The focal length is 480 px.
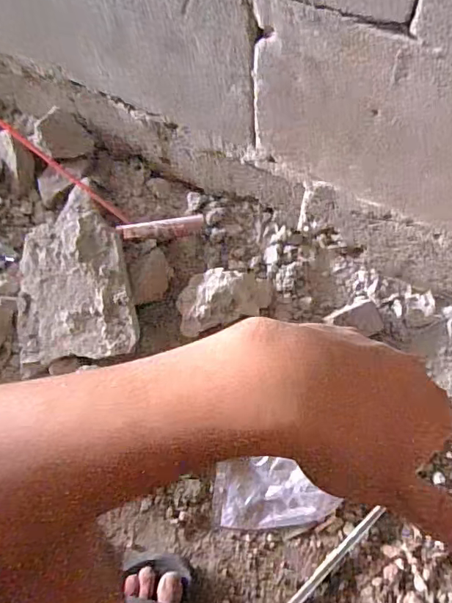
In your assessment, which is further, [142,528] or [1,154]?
[1,154]

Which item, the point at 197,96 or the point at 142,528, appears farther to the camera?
the point at 142,528

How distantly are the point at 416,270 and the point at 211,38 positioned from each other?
0.372 m

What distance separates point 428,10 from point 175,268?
0.424 m

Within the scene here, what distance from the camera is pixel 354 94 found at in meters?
0.408

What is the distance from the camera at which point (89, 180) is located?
0.693 metres

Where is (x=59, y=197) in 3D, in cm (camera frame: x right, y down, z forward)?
(-23.6, -14.8, 70.3)

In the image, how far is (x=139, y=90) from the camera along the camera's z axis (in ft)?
1.834

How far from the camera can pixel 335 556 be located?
56.0 centimetres

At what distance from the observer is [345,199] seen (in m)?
0.544

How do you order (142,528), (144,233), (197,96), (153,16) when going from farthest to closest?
1. (144,233)
2. (142,528)
3. (197,96)
4. (153,16)

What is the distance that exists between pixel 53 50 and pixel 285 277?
15.54 inches

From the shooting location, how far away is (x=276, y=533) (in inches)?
22.66

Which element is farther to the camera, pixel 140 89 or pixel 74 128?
pixel 74 128

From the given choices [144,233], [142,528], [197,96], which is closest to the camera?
[197,96]

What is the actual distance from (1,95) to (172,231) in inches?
12.88

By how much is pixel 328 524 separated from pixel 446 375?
0.241m

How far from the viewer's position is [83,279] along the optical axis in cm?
61.5

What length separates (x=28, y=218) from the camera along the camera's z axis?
697mm

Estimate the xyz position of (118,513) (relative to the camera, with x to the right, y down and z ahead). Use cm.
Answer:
(-13.2, 26.4, 59.7)

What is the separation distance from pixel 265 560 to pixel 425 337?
1.145 ft

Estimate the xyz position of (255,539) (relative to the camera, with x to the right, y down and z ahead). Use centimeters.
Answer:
(3.7, 29.0, 57.6)

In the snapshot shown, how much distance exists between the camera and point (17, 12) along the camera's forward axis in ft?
1.799
